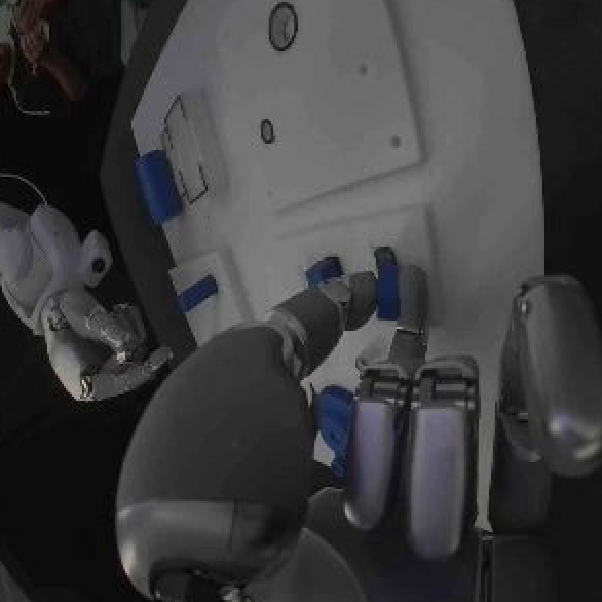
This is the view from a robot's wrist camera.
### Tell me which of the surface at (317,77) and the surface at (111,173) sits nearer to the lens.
The surface at (317,77).

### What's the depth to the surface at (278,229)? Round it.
0.20 metres.

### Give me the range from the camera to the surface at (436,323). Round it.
0.14 metres.

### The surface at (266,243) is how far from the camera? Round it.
0.21 metres.

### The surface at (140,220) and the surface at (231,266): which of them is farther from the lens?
The surface at (140,220).

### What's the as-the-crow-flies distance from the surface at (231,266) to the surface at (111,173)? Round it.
0.44 metres.

